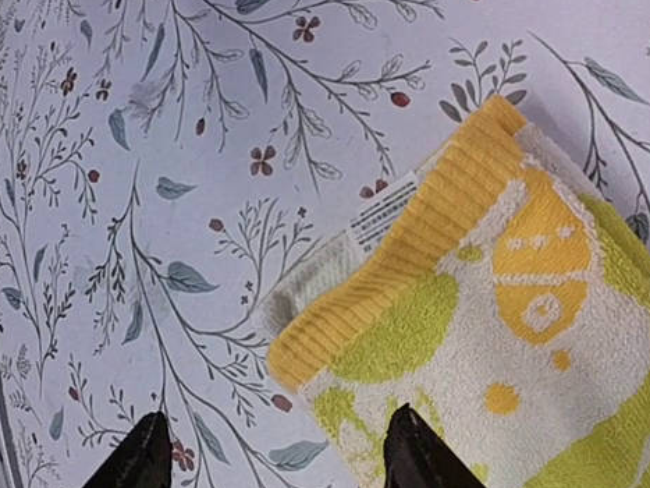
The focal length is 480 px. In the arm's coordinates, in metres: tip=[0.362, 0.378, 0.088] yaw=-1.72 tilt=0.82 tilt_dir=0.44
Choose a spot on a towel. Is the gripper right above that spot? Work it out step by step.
Towel: pixel (510, 311)
Going straight down, the gripper lands at: (375, 381)
Gap right in the picture ≈ 0.045 m
Gap up in the picture ≈ 0.021 m
Picture right, in the arm's axes = (cos(yaw), sin(yaw)) = (cos(-1.72), sin(-1.72)) = (-0.149, -0.989)
Picture up, in the arm's axes = (-sin(yaw), cos(yaw)) = (0.989, -0.149)
Move = gap right × picture right + gap up × picture up = 0.045 × (-0.149, -0.989) + 0.021 × (0.989, -0.149) = (0.014, -0.048) m
Target = tip + move = (0.362, 0.378) + (0.014, -0.048) = (0.376, 0.330) m
Distance to move = √(0.014² + (-0.048)²) = 0.050 m
Lined up (within 0.02 m)? 0.050 ≥ 0.02, so no
